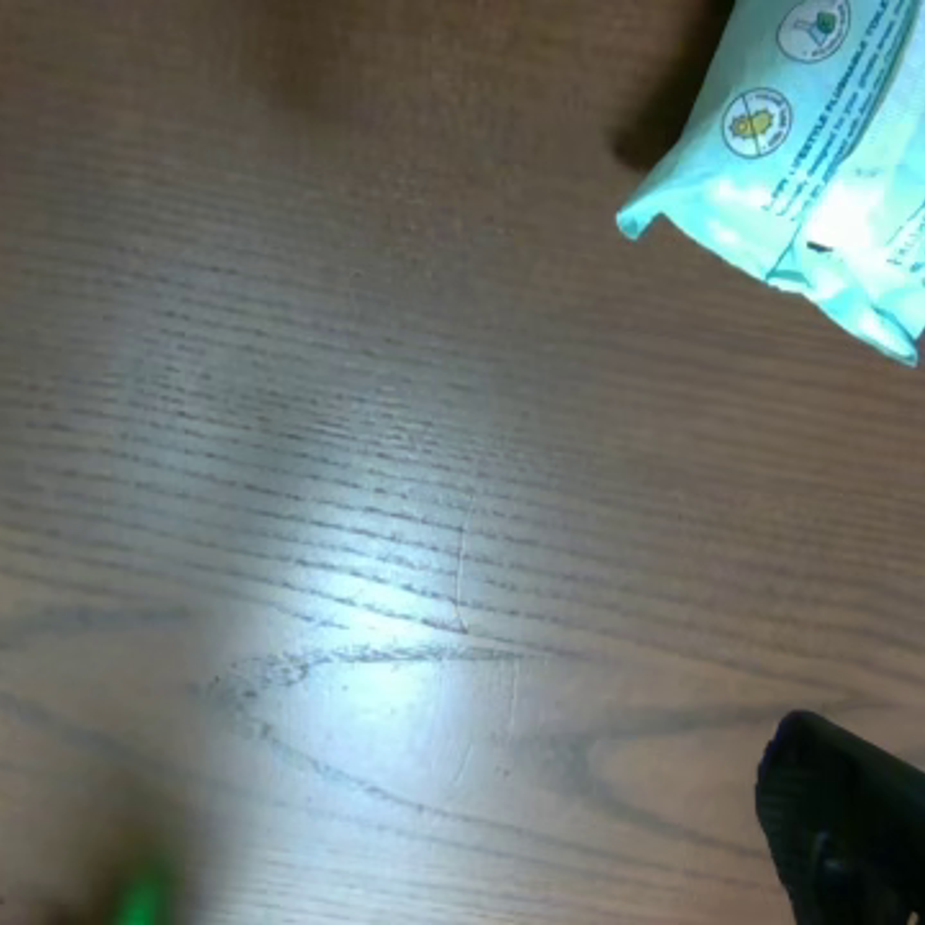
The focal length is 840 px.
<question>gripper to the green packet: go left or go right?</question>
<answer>Right!</answer>
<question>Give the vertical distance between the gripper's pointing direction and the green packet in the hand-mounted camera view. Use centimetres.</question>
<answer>6.4 cm up relative to the gripper axis.</answer>
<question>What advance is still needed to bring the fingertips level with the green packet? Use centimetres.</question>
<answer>10.5 cm from the fingertips.</answer>
